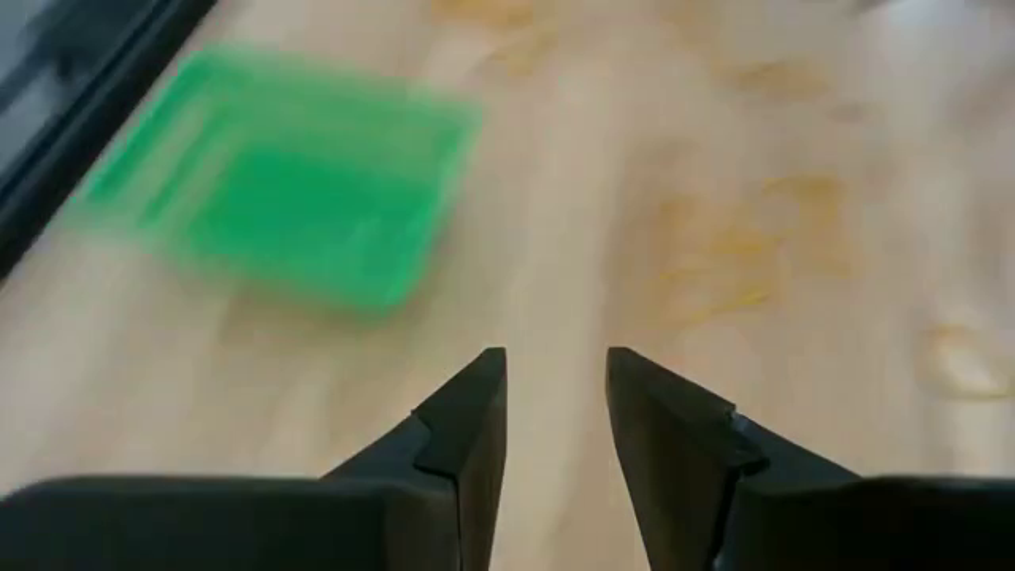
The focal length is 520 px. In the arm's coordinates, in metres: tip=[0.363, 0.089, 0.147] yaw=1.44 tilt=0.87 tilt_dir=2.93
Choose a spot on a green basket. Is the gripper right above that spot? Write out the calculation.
Green basket: pixel (279, 173)
Going straight down, the gripper lands at: (503, 489)
Offset right in the picture ≈ -0.134 m
Offset up in the picture ≈ 0.169 m
Picture right, in the arm's axes = (cos(yaw), sin(yaw)) = (cos(1.44), sin(1.44)) = (0.130, 0.991)
Picture up, in the arm's axes = (-sin(yaw), cos(yaw)) = (-0.991, 0.130)
Move = offset right · picture right + offset up · picture up = -0.134 · (0.130, 0.991) + 0.169 · (-0.991, 0.130) = (-0.185, -0.111) m
Target = tip + move = (0.363, 0.089) + (-0.185, -0.111) = (0.178, -0.022) m
Length of the move = √((-0.185)² + (-0.111)²) = 0.216 m
Lined up (within 0.02 m)? 0.216 ≥ 0.02, so no
